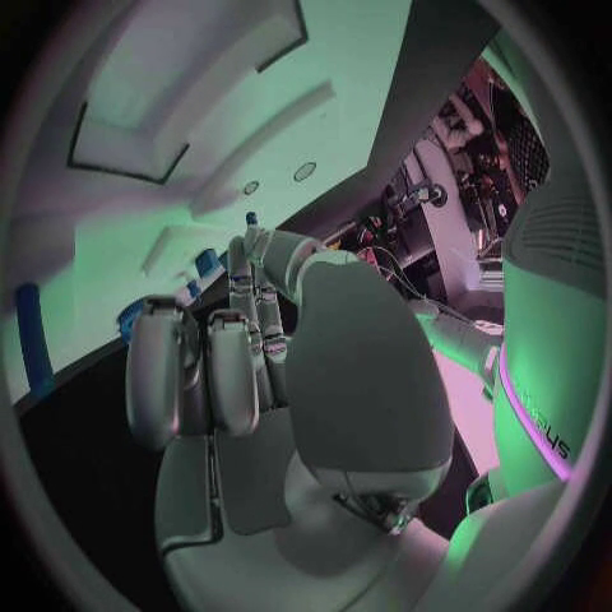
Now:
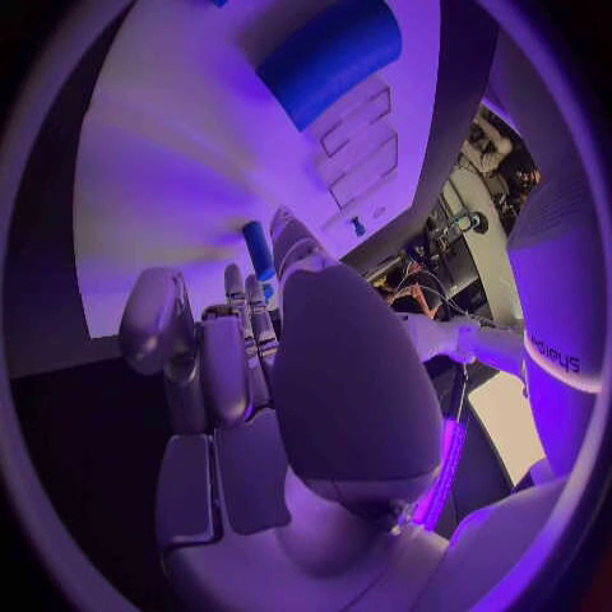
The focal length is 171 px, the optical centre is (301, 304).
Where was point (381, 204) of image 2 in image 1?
[310, 157]
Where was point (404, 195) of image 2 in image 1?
[355, 147]
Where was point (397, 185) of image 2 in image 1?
[338, 124]
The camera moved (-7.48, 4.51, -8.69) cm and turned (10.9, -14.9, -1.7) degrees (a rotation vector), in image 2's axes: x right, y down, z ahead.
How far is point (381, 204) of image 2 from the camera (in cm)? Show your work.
Same point in image 1: (310, 157)
Lens distortion: too large to triangulate
Depth ~ 21.9 cm
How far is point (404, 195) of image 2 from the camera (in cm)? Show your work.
Same point in image 1: (355, 147)
Lens distortion: too large to triangulate
Depth ~ 23.1 cm
